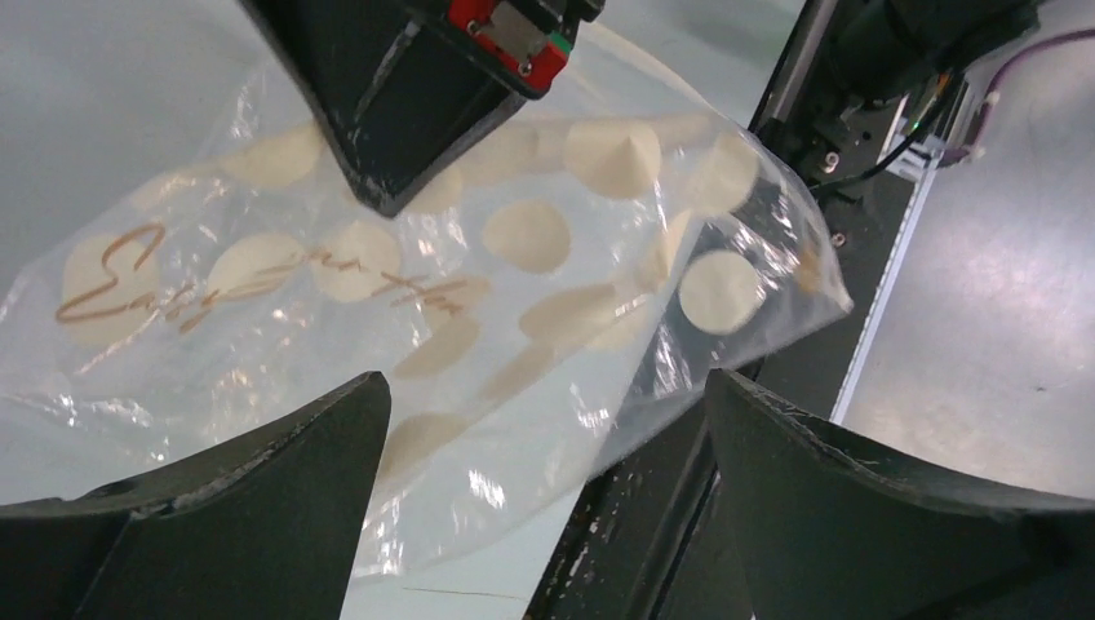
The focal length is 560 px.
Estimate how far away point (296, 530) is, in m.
0.095
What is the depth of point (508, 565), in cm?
34.0
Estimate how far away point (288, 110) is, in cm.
35.6
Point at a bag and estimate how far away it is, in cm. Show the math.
Location: (621, 310)
Edges: (100, 484), (697, 95)
Span in the image = √((697 - 100)² + (484 - 95)²) = 713 px
True span ≈ 44.8 cm
Depth = focal length × true span / span in the image = 560 × 44.8 / 713 = 35.2 cm
